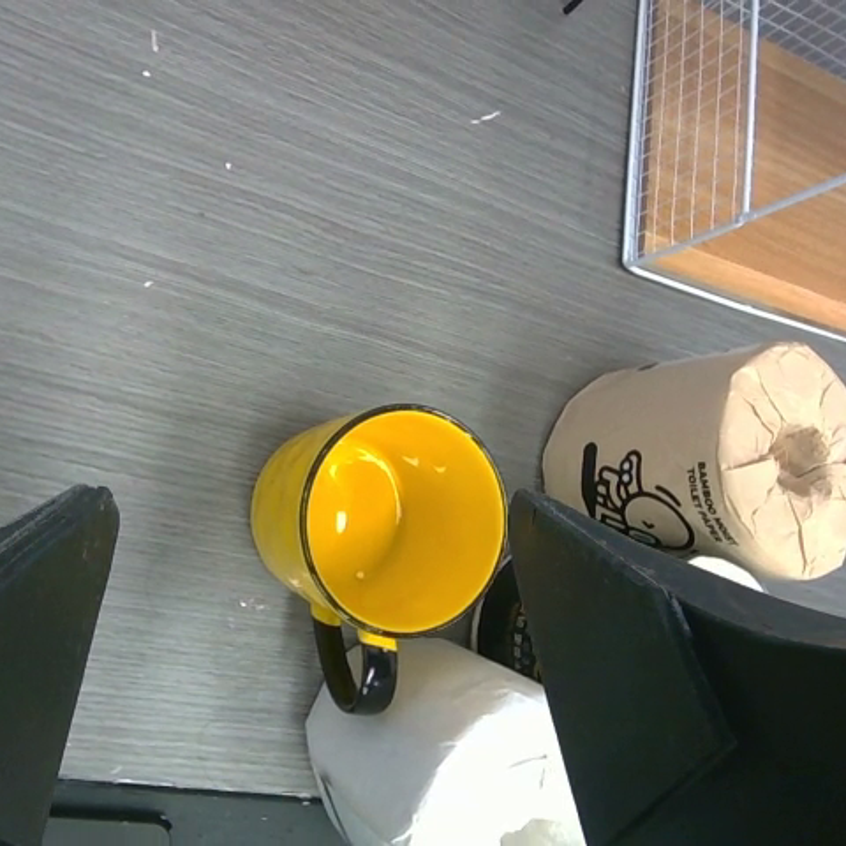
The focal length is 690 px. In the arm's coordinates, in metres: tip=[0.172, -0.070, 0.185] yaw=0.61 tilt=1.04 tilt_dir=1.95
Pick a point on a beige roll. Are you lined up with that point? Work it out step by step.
Beige roll: at (734, 457)
Where the gripper would land if lowered straight down: (173, 509)
Gap right in the picture ≈ 0.208 m
Gap up in the picture ≈ 0.020 m
Picture right, in the arm's axes = (cos(yaw), sin(yaw)) = (cos(0.61), sin(0.61)) = (0.820, 0.573)
Picture up, in the arm's axes = (-sin(yaw), cos(yaw)) = (-0.573, 0.820)
Move = gap right * picture right + gap up * picture up = 0.208 * (0.820, 0.573) + 0.020 * (-0.573, 0.820) = (0.159, 0.136) m
New position = tip + move = (0.172, -0.070) + (0.159, 0.136) = (0.331, 0.066) m
Distance to move = sqrt(0.159^2 + 0.136^2) = 0.209 m
Lined up (within 0.02 m)? 0.209 >= 0.02, so no
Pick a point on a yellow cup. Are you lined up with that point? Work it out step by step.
Yellow cup: at (381, 510)
Where the gripper would land if lowered straight down: (173, 509)
Gap right in the picture ≈ 0.098 m
Gap up in the picture ≈ -0.001 m
Picture right, in the arm's axes = (cos(yaw), sin(yaw)) = (cos(0.61), sin(0.61)) = (0.820, 0.573)
Picture up, in the arm's axes = (-sin(yaw), cos(yaw)) = (-0.573, 0.820)
Move = gap right * picture right + gap up * picture up = 0.098 * (0.820, 0.573) + (-0.001) * (-0.573, 0.820) = (0.081, 0.055) m
New position = tip + move = (0.172, -0.070) + (0.081, 0.055) = (0.253, -0.015) m
Distance to move = sqrt(0.081^2 + 0.055^2) = 0.098 m
Lined up (within 0.02 m)? 0.098 >= 0.02, so no
